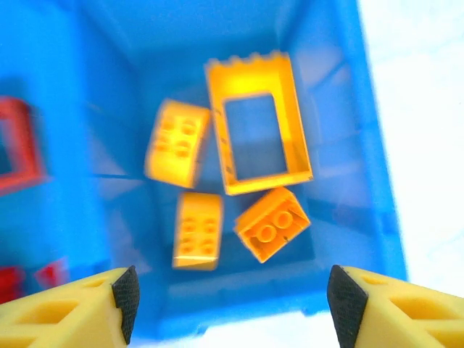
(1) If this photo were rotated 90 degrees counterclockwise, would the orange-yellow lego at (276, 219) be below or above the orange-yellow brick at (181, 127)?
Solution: above
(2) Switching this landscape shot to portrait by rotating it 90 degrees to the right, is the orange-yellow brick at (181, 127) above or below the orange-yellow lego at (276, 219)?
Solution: above
